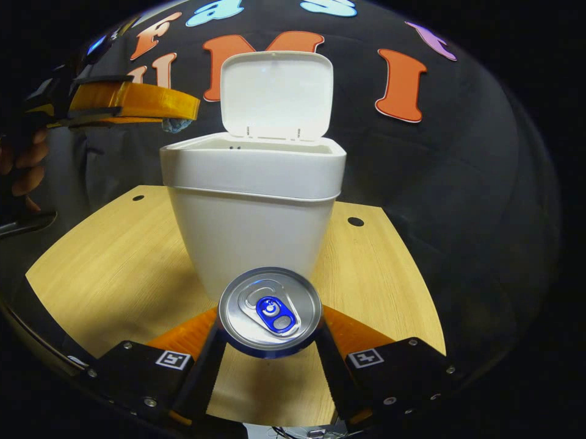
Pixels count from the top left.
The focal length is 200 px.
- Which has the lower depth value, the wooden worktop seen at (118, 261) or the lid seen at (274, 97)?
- The lid
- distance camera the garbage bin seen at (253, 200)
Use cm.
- 18.6 cm
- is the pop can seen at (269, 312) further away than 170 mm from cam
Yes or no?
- No
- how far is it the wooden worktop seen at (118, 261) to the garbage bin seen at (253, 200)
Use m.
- 0.426 m
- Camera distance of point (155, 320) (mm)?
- 229 mm
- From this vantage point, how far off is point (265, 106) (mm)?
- 289 mm
